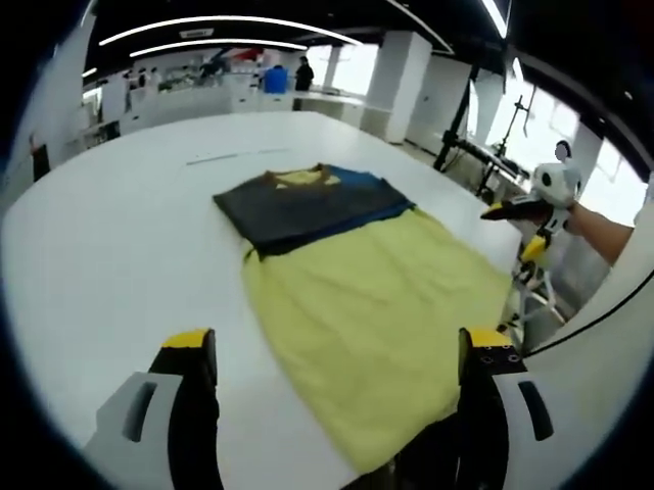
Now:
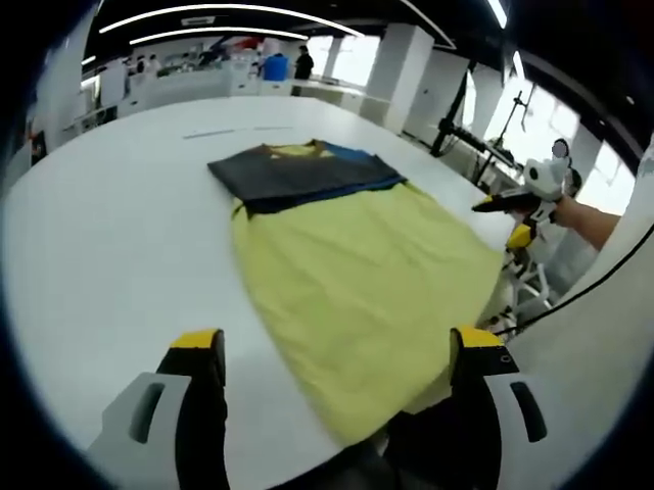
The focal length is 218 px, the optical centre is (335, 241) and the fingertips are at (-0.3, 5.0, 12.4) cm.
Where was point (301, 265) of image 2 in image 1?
[317, 313]
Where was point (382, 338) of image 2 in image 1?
[395, 378]
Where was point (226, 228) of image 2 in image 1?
[238, 272]
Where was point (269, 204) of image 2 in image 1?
[279, 245]
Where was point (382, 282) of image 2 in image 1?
[394, 322]
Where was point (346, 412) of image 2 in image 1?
[363, 445]
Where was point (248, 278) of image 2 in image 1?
[266, 327]
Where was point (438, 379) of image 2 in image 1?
[447, 408]
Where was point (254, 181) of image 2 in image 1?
[263, 219]
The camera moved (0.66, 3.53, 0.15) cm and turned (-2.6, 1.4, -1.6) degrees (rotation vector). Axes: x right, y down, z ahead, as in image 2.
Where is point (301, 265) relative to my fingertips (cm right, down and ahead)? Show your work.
Match in image 1: (317, 313)
Lens distortion: small
With the camera's turn undone = (317, 313) rotated by (2.6, -1.4, 1.6) degrees = (310, 302)
Parallax in y = 302 - 265 = 37 px
Pixels from centre = 302 - 241 = 61 px
Depth = (focal length × move down - pixels from centre × move ahead) / parallax = (218 × 3.53 - 61 × 0.15) / 37 = (769.54 - 9.15) / 37 = 760.39 / 37 = 20.6 cm
Right of the camera = (x - centre x) × depth / focal length = (301 - 335) × 20.6 / 218 = -3.2 cm
Down from the camera = (y - centre y) × depth / focal length = (265 - 241) × 20.6 / 218 = 2.3 cm
Offset = (right, down, depth) - fingertips = (-3.2, 2.3, 20.6) - (-0.3, 5.0, 12.4) = (-2.9, -2.7, 8.2) cm
Would the fingertips close on that exact spot? no
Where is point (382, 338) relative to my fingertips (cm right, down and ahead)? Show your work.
Match in image 1: (395, 378)
Lens distortion: too large to triangulate
Depth ≈ 16.7 cm
Right of the camera ≈ 4.0 cm
Down from the camera ≈ 8.1 cm
Offset = (right, down, depth) - fingertips = (4.0, 8.1, 16.7) - (-0.3, 5.0, 12.4) = (4.3, 3.1, 4.3) cm
Would the fingertips close on that exact spot? no
